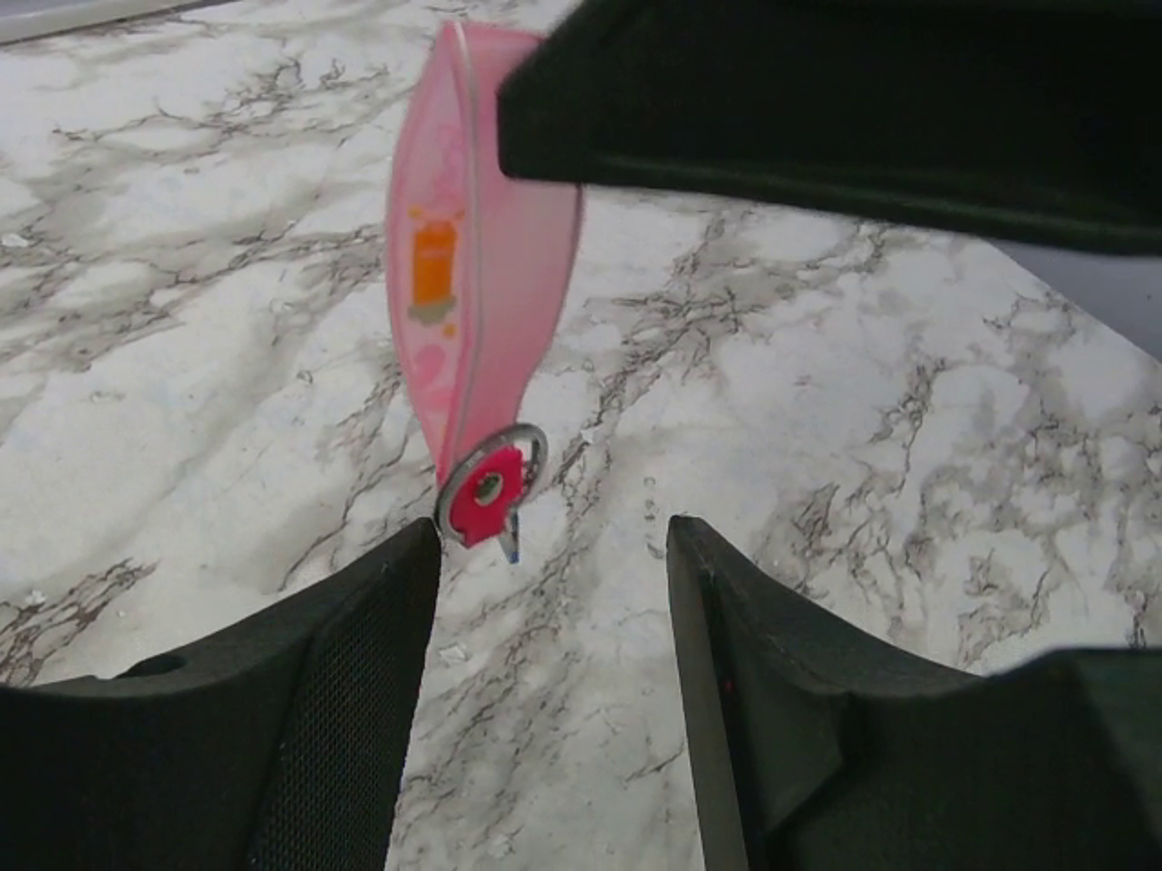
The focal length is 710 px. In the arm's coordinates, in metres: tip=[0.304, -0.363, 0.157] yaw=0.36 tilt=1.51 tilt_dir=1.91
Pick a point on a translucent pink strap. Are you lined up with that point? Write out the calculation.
Translucent pink strap: at (482, 244)
Spot straight below the gripper: (477, 718)
Gap right in the picture ≈ -0.023 m
Gap up in the picture ≈ 0.012 m
Picture right, in the arm's axes = (cos(yaw), sin(yaw)) = (cos(0.36), sin(0.36)) = (0.936, 0.352)
Picture up, in the arm's axes = (-sin(yaw), cos(yaw)) = (-0.352, 0.936)
Move = gap right · picture right + gap up · picture up = -0.023 · (0.936, 0.352) + 0.012 · (-0.352, 0.936) = (-0.026, 0.003) m
Target = tip + move = (0.304, -0.363) + (-0.026, 0.003) = (0.278, -0.360) m
Length of the move = √((-0.026)² + 0.003²) = 0.026 m
Lined up (within 0.02 m)? 0.026 ≥ 0.02, so no
